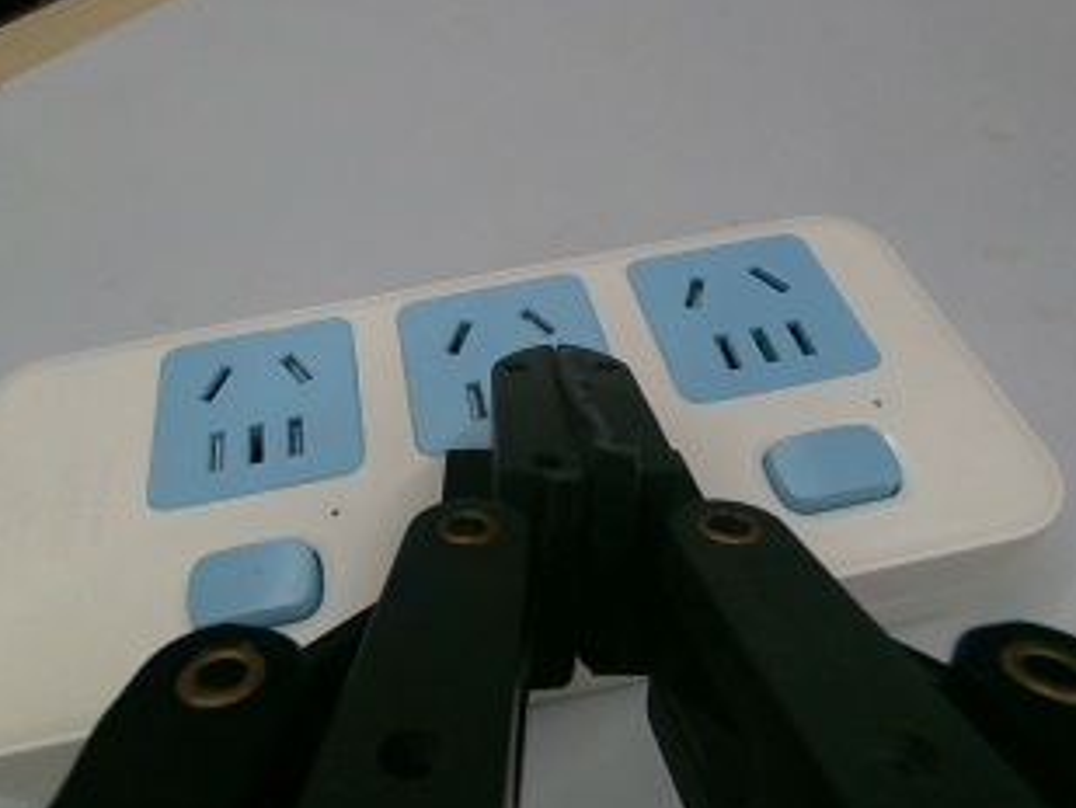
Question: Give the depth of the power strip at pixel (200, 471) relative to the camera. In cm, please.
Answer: 11.9 centimetres

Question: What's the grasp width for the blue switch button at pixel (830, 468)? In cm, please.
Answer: 1.2 centimetres

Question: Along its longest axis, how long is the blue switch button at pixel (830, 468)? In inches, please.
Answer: 0.7 inches

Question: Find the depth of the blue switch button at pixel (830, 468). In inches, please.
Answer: 4.3 inches

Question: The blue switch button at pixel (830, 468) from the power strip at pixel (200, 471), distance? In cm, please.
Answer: 9.6 centimetres

